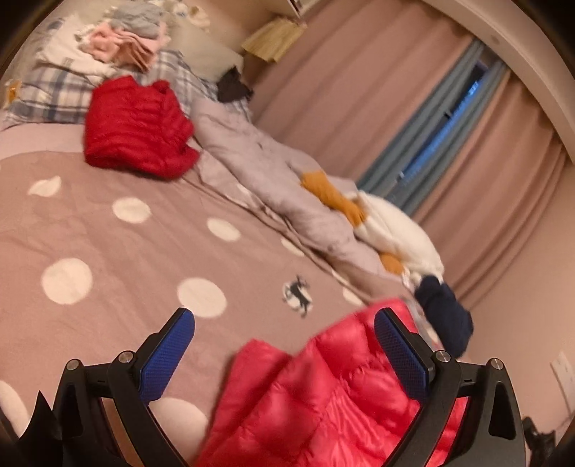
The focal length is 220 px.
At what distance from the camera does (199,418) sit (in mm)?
139

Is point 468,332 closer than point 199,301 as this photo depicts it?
No

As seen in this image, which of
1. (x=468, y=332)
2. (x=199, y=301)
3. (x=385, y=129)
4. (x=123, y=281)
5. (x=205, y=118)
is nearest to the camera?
(x=123, y=281)

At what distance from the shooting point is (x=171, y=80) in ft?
1.907

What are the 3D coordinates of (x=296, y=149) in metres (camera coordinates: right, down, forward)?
(0.055, -0.529, 1.326)

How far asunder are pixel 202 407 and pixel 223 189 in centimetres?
47.9

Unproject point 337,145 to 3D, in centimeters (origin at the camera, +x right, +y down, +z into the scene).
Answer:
(29.9, -53.1, 124.2)

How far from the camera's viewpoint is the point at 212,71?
874mm

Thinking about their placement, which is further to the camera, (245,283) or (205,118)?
(205,118)

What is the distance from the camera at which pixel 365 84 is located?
1.080 metres

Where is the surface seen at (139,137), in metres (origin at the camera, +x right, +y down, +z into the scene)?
(-0.295, -0.197, 0.343)

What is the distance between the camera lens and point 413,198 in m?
1.120

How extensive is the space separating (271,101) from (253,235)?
1.218 m

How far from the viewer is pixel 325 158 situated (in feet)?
4.206

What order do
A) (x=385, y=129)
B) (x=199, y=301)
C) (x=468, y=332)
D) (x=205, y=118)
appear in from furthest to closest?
(x=385, y=129) > (x=205, y=118) > (x=468, y=332) > (x=199, y=301)

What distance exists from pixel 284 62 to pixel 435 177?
1208 millimetres

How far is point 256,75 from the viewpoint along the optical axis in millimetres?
1260

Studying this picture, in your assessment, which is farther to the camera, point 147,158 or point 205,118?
point 205,118

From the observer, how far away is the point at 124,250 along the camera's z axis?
0.231 m

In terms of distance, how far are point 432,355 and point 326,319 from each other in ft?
1.109

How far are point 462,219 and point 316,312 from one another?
1.197m

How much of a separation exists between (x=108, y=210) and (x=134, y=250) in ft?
0.294

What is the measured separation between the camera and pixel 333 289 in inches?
18.77
